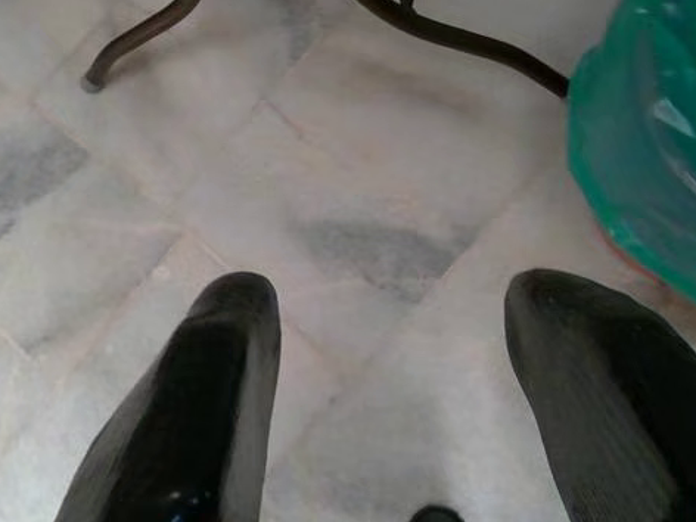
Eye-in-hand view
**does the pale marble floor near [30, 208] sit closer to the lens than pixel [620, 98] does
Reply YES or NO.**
NO

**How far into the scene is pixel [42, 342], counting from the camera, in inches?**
roughly 28.8 in

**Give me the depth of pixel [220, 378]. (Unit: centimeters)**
roughly 6.5 cm

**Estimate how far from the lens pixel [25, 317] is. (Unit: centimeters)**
roughly 74.3 cm

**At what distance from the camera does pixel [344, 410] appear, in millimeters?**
roughly 659 mm

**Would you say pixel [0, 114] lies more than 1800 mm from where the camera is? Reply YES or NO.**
NO

